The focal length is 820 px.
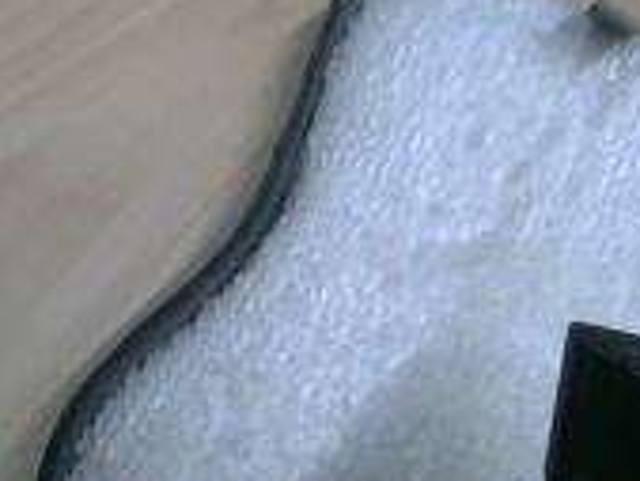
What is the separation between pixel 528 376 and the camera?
144 mm

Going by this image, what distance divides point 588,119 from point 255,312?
8.0 centimetres

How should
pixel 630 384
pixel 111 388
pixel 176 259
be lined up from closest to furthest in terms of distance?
pixel 630 384
pixel 111 388
pixel 176 259

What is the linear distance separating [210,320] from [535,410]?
5.7cm

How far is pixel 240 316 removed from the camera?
0.442 feet

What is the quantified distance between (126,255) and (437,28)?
0.261 ft

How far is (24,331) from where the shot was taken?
131 mm

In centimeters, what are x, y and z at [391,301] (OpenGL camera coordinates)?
(1.2, -1.1, -14.2)

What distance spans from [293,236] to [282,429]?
34 mm

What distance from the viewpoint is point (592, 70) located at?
18.0 centimetres

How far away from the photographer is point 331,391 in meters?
0.134

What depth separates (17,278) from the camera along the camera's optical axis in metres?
0.135

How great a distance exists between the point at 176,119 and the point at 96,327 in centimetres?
4.7

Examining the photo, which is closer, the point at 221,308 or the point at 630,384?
the point at 630,384

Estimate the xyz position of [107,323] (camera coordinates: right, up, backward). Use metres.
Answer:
(-0.036, -0.014, -0.136)

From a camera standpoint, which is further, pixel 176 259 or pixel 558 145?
pixel 558 145

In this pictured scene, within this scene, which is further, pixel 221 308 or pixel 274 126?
pixel 274 126

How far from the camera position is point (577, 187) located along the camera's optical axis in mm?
163

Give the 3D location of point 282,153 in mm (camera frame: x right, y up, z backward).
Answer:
(-8, 16, -155)

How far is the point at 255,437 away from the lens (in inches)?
5.04

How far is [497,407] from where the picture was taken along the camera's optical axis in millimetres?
141

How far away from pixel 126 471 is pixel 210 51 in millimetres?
90

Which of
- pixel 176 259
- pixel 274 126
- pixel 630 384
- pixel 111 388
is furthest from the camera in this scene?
pixel 274 126
